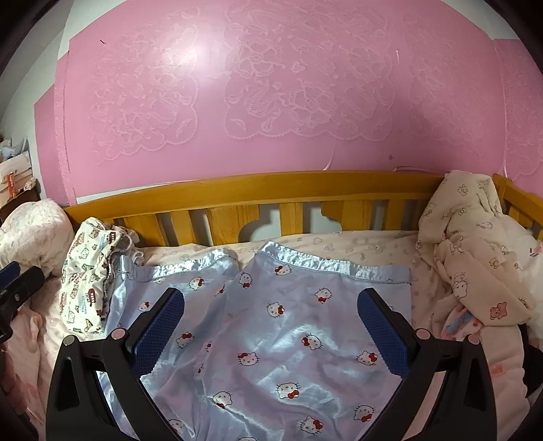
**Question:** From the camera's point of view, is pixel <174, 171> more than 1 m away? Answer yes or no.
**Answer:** no

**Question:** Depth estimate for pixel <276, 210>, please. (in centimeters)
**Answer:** 44.8 cm

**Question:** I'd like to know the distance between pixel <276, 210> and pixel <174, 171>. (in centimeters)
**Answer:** 25.3 cm

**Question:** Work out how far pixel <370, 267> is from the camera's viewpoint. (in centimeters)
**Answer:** 34.5 cm

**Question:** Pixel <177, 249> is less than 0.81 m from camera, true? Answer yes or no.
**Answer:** yes

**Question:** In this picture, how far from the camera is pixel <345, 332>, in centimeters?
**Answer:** 26.6 cm

